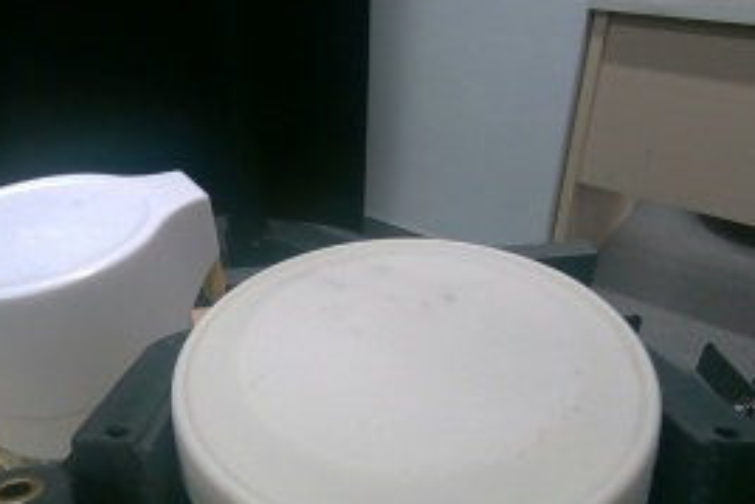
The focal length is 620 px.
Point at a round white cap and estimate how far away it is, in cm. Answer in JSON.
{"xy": [418, 401], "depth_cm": 7.2}
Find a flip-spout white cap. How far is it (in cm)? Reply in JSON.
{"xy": [57, 294], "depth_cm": 12.4}
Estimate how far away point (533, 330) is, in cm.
8.1
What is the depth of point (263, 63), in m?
1.358
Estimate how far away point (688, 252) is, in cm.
182.7
